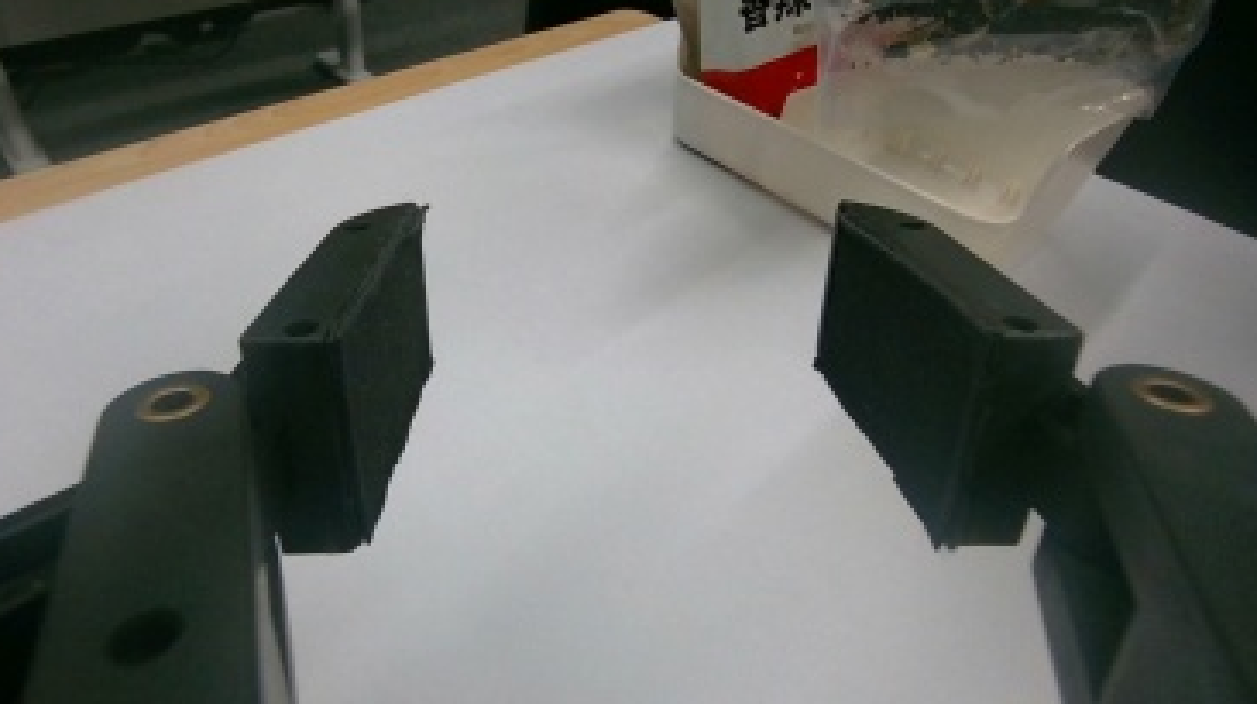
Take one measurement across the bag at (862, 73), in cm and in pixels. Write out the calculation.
Real size ≈ 24.2 cm
Edge pixels: (681, 73), (1176, 73)
Apparent size = 1176 - 681 = 495 px
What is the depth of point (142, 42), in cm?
196.8
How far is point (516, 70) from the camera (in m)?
0.570
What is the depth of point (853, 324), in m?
0.102
